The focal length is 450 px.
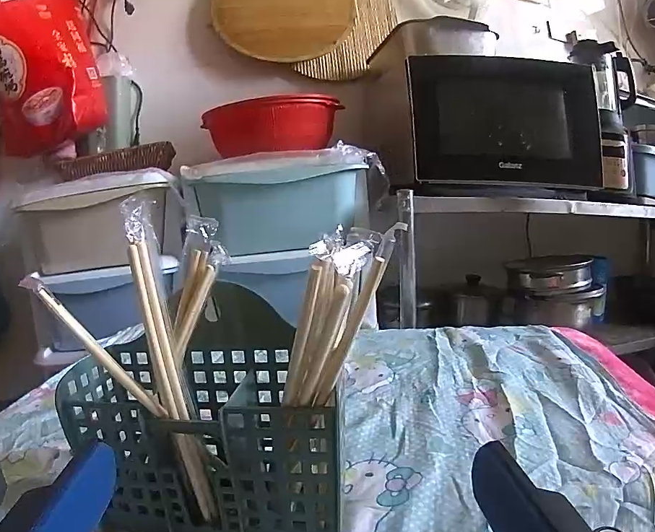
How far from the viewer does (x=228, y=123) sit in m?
0.814

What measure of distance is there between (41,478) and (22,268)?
3.019 ft

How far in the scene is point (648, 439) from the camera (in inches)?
11.36

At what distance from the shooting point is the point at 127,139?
100.5 centimetres

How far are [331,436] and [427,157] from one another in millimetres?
686

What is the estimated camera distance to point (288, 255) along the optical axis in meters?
0.793

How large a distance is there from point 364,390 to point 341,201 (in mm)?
427

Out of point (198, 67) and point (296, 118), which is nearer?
point (296, 118)

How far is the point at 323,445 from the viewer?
214mm

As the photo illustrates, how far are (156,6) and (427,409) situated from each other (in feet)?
3.849

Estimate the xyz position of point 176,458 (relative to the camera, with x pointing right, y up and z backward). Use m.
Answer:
(-0.086, -0.109, -0.227)

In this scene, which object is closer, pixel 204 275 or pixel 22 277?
pixel 204 275

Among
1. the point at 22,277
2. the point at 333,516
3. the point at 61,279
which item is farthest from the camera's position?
the point at 22,277

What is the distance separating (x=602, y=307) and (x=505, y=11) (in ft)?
3.121

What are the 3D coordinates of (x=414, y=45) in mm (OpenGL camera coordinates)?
(183, 456, -819)

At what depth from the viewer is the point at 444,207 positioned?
31.27 inches

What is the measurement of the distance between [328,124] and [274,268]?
1.029ft

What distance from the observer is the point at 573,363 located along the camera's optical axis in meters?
0.467

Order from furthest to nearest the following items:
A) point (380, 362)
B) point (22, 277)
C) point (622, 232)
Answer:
1. point (622, 232)
2. point (22, 277)
3. point (380, 362)

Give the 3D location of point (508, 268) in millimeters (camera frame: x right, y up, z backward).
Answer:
(433, 2, -1005)

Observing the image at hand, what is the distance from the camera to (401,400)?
438 mm

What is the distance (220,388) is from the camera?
11.31 inches

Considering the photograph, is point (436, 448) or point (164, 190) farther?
point (164, 190)
